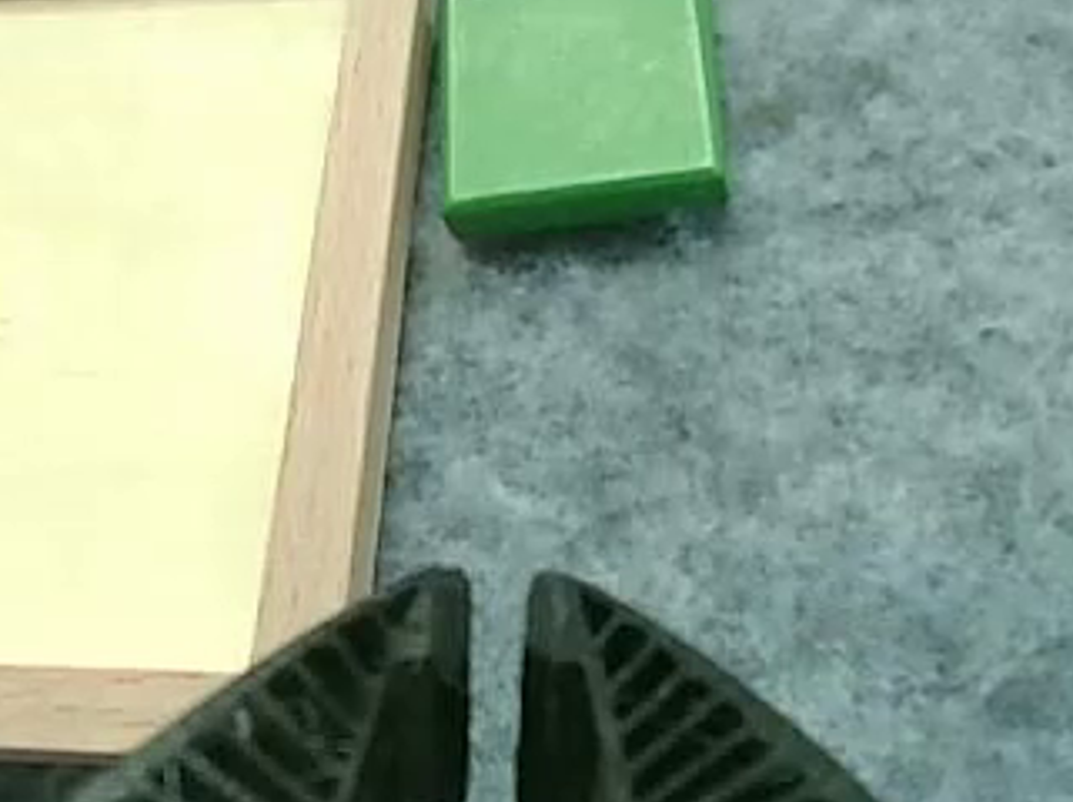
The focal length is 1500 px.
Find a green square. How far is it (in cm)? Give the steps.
Position in the image: (579, 75)
Opposite edges: (445, 115), (717, 78)
Size in pixels = √((717 − 445)² + (115 − 78)²) = 275 px
Physical size ≈ 3.4 cm
Distance = focal length × physical size / size in pixels = 1500 × 3.4 / 275 = 18.5 cm
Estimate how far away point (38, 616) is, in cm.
17.8
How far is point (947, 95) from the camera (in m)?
0.189
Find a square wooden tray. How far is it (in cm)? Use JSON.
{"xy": [128, 108], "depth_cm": 20.8}
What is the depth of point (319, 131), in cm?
20.0
